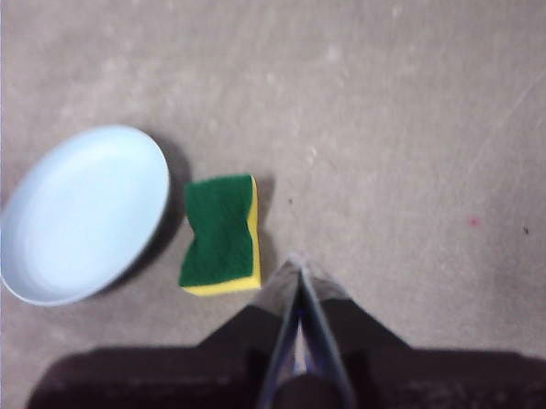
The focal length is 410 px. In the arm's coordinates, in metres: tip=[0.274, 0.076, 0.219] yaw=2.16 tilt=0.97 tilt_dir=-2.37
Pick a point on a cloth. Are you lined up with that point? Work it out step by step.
Cloth: at (218, 235)
Where the gripper would land if lowered vertically: (367, 373)
Offset right in the image ≈ -0.114 m
Offset up in the image ≈ 0.108 m
Image right, in the arm's axes = (cos(yaw), sin(yaw)) = (cos(2.16), sin(2.16)) = (-0.556, 0.831)
Image up, in the arm's axes = (-sin(yaw), cos(yaw)) = (-0.831, -0.556)
Move = offset right × image right + offset up × image up = -0.114 × (-0.556, 0.831) + 0.108 × (-0.831, -0.556) = (-0.026, -0.155) m
New position = tip + move = (0.274, 0.076) + (-0.026, -0.155) = (0.248, -0.079) m
Distance to move = √((-0.026)² + (-0.155)²) = 0.157 m
Lined up (within 0.02 m)? 0.157 ≥ 0.02, so no
